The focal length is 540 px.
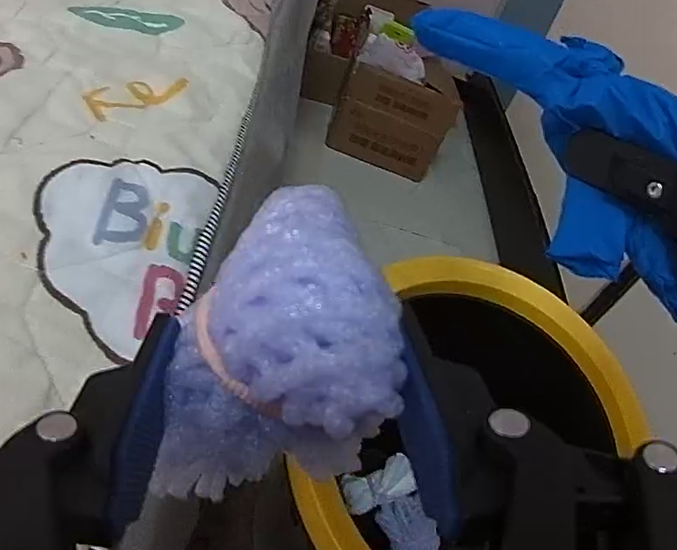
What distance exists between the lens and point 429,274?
37.1 centimetres

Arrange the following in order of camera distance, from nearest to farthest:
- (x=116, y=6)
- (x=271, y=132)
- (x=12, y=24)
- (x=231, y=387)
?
1. (x=231, y=387)
2. (x=12, y=24)
3. (x=116, y=6)
4. (x=271, y=132)

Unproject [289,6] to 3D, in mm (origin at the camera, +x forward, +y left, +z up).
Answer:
(629, 59, 346)

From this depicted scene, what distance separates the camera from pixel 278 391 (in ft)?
0.33

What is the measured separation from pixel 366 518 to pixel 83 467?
1.530ft

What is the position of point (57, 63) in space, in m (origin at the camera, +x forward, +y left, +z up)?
(0.337, 0.209, 0.153)

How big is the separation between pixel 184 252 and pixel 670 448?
258 millimetres

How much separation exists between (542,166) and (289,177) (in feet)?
1.99

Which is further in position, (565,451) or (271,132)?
(271,132)

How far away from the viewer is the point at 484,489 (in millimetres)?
74

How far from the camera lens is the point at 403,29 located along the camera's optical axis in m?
1.54

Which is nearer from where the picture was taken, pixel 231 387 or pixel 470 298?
pixel 231 387

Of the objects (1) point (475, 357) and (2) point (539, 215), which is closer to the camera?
(1) point (475, 357)

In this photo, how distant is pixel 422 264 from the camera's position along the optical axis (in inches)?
14.60

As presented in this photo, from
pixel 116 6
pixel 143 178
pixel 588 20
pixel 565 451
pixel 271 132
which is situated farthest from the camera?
pixel 588 20

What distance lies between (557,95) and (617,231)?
0.05 m

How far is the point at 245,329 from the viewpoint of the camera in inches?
4.04

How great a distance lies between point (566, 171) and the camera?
17.5 centimetres

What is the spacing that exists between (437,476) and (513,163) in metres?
1.36

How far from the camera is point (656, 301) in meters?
0.75

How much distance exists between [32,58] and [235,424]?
1.170 feet

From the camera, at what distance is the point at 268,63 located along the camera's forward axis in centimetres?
47.7

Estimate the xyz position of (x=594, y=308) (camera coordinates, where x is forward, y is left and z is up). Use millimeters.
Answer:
(909, -472, -75)
